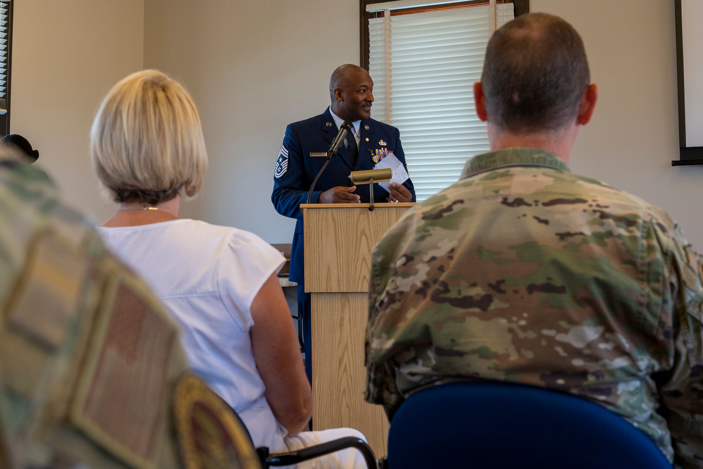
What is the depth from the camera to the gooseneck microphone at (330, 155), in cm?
247.7
